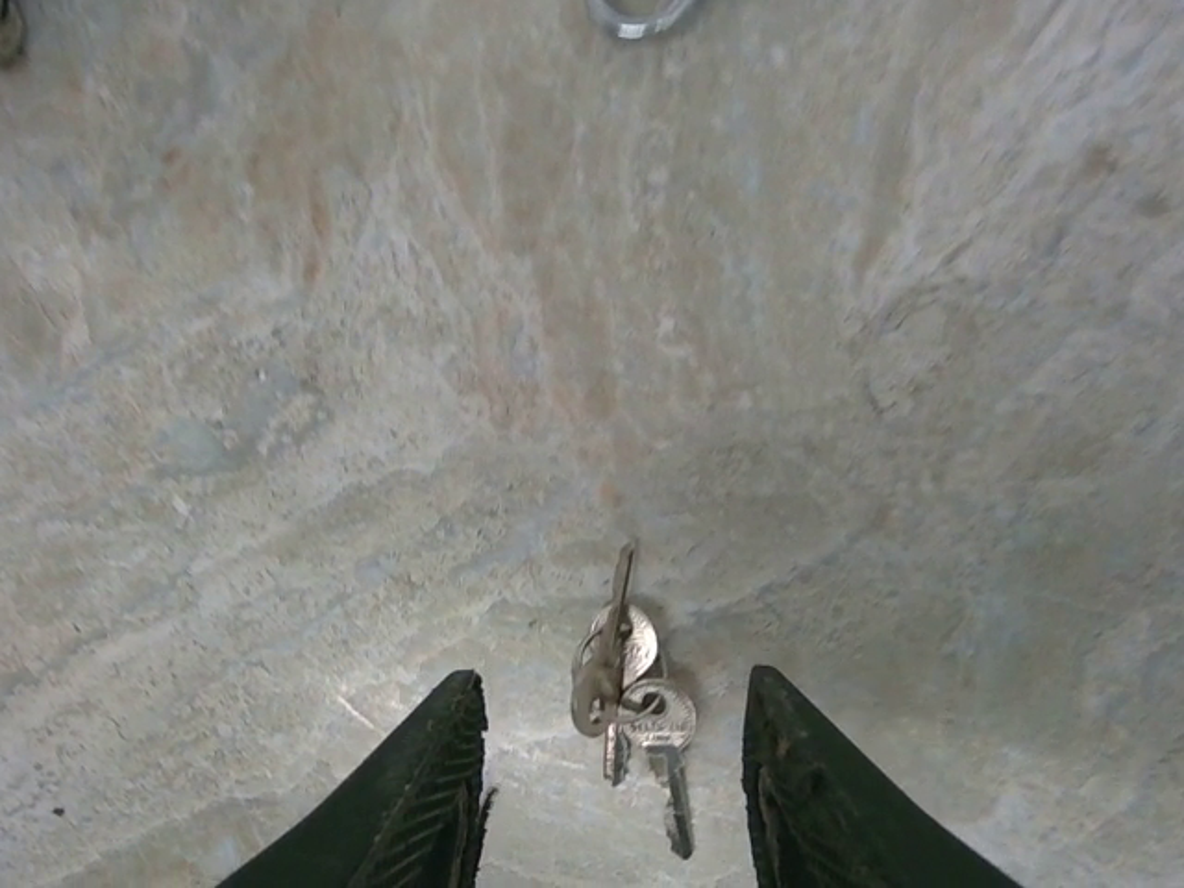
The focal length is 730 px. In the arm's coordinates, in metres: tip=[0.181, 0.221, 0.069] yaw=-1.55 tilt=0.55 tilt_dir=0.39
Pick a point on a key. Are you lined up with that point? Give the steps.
Key: at (663, 729)
Going straight down, the gripper lands at: (676, 621)
Error right in the image ≈ -0.002 m
Error up in the image ≈ -0.024 m
Image right, in the arm's axes = (cos(yaw), sin(yaw)) = (cos(-1.55), sin(-1.55)) = (0.021, -1.000)
Image up, in the arm's axes = (-sin(yaw), cos(yaw)) = (1.000, 0.021)
Move = error right × image right + error up × image up = -0.002 × (0.021, -1.000) + (-0.024) × (1.000, 0.021) = (-0.024, 0.001) m
Target = tip + move = (0.181, 0.221) + (-0.024, 0.001) = (0.157, 0.222) m
Distance to move = √((-0.024)² + 0.001²) = 0.024 m
Lined up (within 0.02 m)? 0.024 ≥ 0.02, so no
